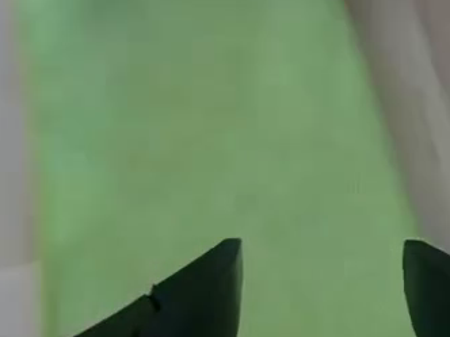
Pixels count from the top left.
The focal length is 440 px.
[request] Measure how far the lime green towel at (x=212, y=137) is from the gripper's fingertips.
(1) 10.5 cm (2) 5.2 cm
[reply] (1)
